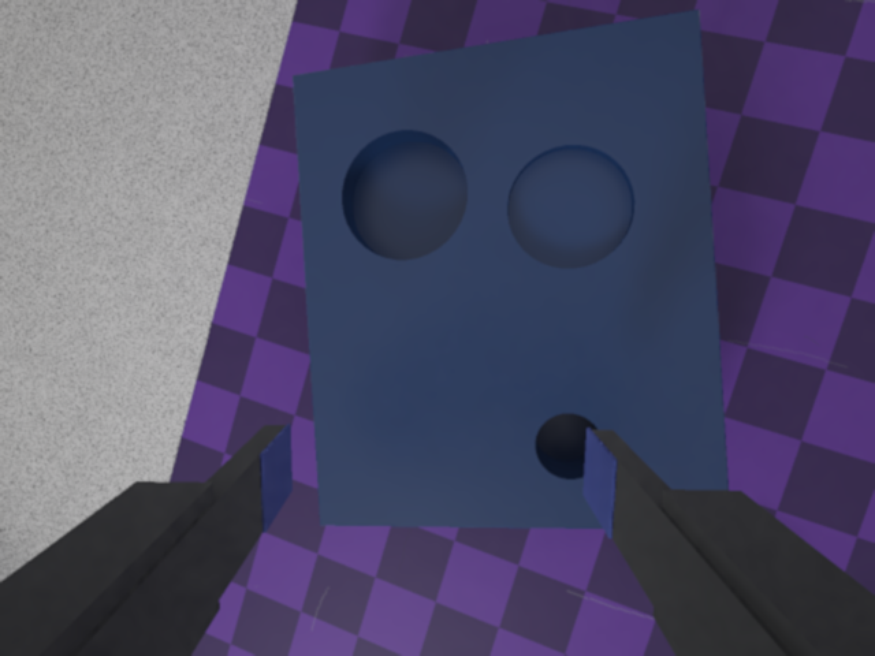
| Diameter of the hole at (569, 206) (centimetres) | 4.7 |
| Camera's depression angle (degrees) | 80 |
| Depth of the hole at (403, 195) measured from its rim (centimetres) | 1.4 |
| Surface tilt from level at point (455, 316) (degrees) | 0 |
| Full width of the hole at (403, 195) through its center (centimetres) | 5.3 |
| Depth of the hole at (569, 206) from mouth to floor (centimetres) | 0.5 |
